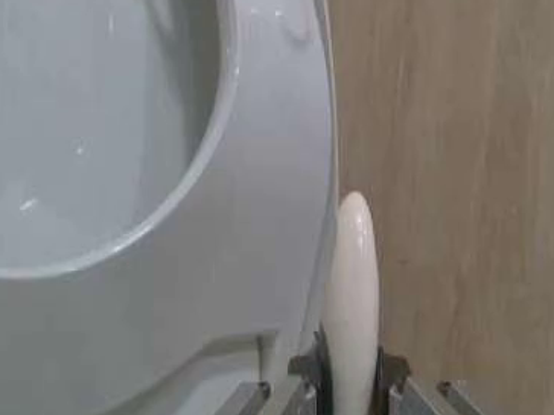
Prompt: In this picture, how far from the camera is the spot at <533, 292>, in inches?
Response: 18.3

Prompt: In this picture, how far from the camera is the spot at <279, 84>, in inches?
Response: 11.5

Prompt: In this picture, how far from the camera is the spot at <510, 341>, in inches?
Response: 18.7

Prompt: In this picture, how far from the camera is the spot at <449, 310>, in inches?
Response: 20.6

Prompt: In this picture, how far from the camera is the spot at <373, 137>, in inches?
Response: 24.3

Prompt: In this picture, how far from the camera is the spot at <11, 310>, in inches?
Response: 7.5

